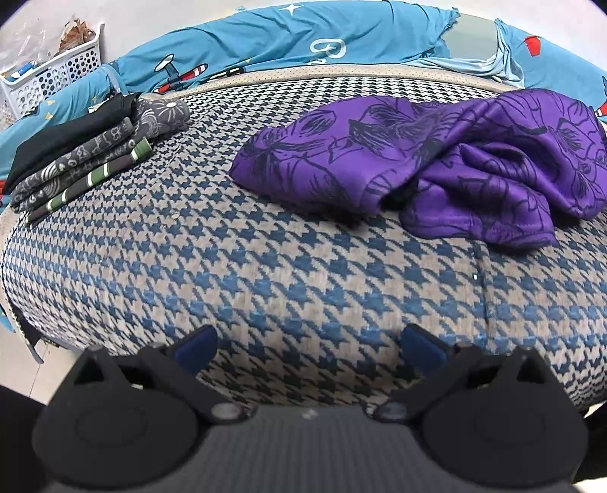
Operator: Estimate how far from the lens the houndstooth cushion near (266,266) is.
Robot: 19.5 cm from the camera.
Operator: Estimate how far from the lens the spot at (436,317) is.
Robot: 15.8 cm from the camera.
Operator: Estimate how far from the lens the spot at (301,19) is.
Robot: 42.7 cm from the camera.
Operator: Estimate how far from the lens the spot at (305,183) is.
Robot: 17.4 cm from the camera.
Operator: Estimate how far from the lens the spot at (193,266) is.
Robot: 20.5 cm from the camera.
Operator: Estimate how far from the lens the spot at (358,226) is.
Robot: 20.7 cm from the camera.
